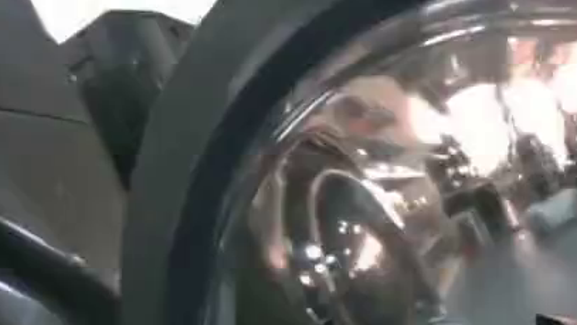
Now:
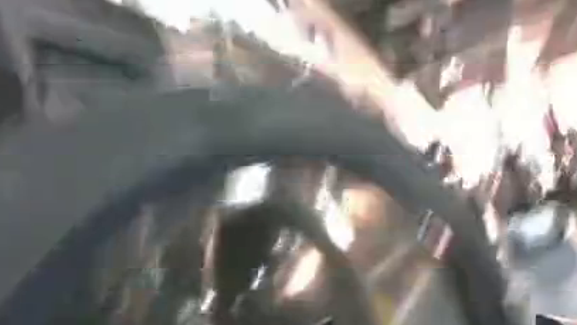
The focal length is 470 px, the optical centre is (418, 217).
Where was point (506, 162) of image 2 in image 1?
[519, 152]
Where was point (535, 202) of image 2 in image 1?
[553, 185]
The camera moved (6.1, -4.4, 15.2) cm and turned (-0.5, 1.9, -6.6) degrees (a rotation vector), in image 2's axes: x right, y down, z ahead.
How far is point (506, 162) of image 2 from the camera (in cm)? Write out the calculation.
In image 1: (519, 152)
Lens distortion: small
Without the rotation = (519, 152) rotated by (0.5, -1.9, 6.6) degrees = (510, 159)
Disparity in x = 510 − 506 = 4 px, too small to triangulate
Depth by eye ≈ 486.2 cm
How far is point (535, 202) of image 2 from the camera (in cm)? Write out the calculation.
In image 1: (553, 185)
Lens distortion: small
Without the rotation = (553, 185) rotated by (0.5, -1.9, 6.6) degrees = (539, 196)
Disparity in y = 196 − 202 = -6 px, too small to triangulate
Depth by eye ≈ 488.8 cm
